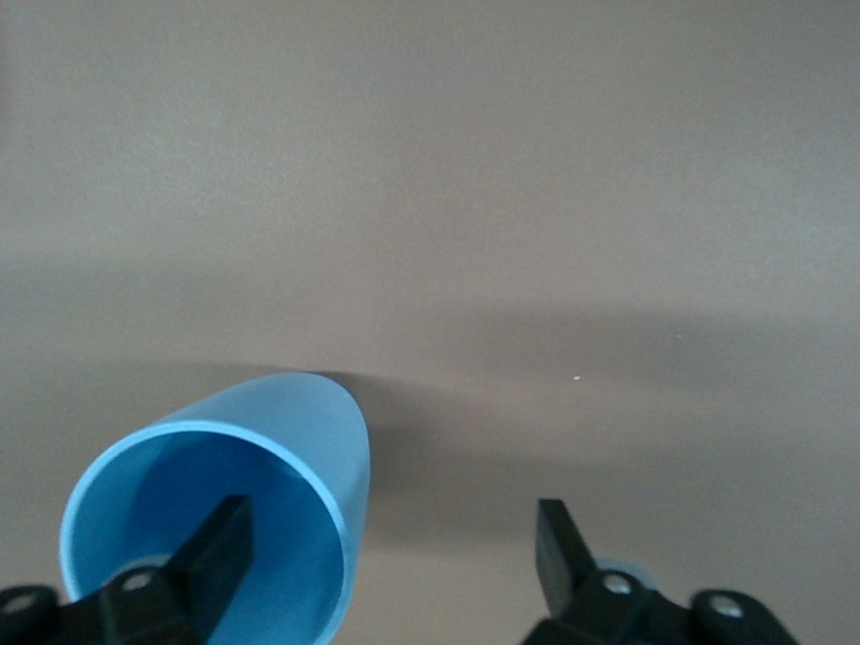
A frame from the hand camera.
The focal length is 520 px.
**Give the fingertip-relative position of the small matte light-blue cup, gripper frame. I need it in centimetres.**
Left by 3.0 cm / up by 3.2 cm / back by 2.3 cm

